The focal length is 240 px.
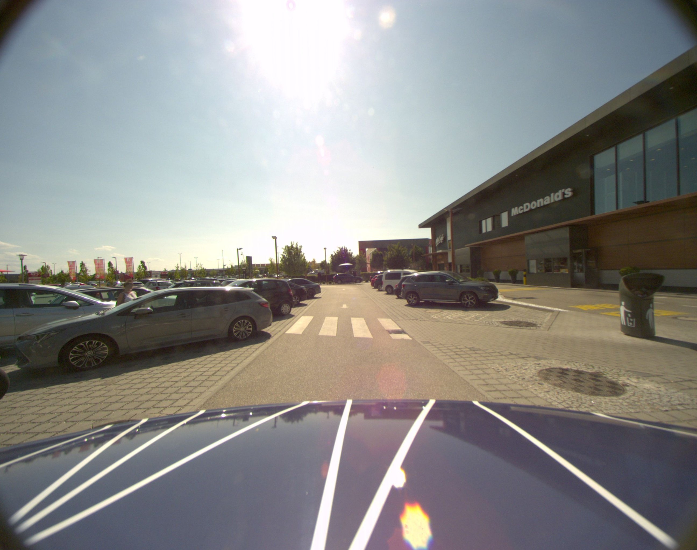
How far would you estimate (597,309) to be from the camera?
9.33m

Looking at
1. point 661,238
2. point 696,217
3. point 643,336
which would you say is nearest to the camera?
point 643,336

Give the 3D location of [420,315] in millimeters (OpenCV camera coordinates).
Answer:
(2877, 1556, 9959)

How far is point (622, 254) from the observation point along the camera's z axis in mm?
13053

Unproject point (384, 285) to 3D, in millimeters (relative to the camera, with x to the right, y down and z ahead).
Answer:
(2736, 601, 19064)

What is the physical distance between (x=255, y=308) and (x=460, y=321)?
22.1 feet

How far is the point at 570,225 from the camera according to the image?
14635 mm

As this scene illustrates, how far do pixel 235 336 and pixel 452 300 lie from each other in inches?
341

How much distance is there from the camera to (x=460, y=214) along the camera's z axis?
30597mm

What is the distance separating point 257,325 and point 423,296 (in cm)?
785

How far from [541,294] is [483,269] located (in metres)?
12.6

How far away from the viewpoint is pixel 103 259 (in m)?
50.2

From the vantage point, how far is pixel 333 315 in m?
10.7

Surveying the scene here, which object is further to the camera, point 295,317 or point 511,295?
point 511,295

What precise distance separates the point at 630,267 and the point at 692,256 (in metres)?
2.38

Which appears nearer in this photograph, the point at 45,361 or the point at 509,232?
the point at 45,361

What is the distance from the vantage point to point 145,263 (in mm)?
57775

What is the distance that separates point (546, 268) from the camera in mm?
17540

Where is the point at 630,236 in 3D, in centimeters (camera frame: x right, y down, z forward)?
(1455, -216, 1270)

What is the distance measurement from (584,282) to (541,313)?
987 centimetres

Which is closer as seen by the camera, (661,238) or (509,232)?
(661,238)

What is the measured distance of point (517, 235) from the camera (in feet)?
61.0

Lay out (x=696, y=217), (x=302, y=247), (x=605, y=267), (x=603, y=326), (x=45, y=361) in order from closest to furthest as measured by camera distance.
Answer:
1. (x=45, y=361)
2. (x=603, y=326)
3. (x=696, y=217)
4. (x=605, y=267)
5. (x=302, y=247)
